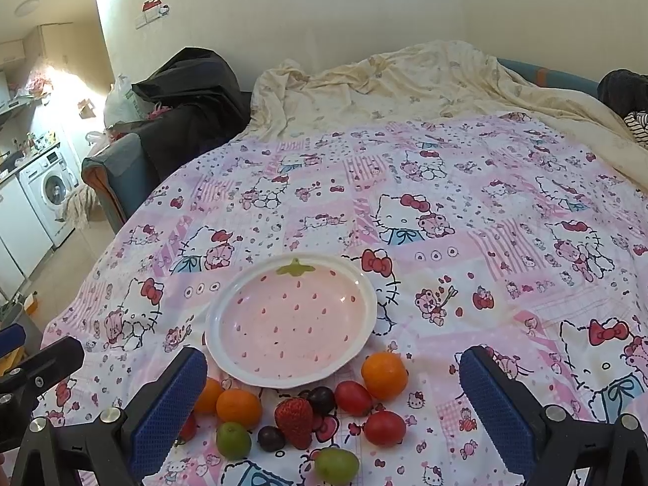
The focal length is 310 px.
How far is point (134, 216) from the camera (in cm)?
50.6
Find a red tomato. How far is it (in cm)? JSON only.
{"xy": [352, 397], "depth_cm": 25.2}
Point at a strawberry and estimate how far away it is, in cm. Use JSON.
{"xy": [294, 413], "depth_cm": 23.7}
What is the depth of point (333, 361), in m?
0.30
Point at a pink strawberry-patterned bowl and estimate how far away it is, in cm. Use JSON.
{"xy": [291, 318], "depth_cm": 36.3}
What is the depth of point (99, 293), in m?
0.40
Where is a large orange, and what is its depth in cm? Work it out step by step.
Position in the image: (385, 377)
Endpoints: (364, 384), (404, 366)
Apparent size = √((404 − 364)² + (384 − 366)²) = 44 px
True size ≈ 3.8 cm
Depth = focal length × true size / apparent size = 310 × 3.8 / 44 = 26.8 cm
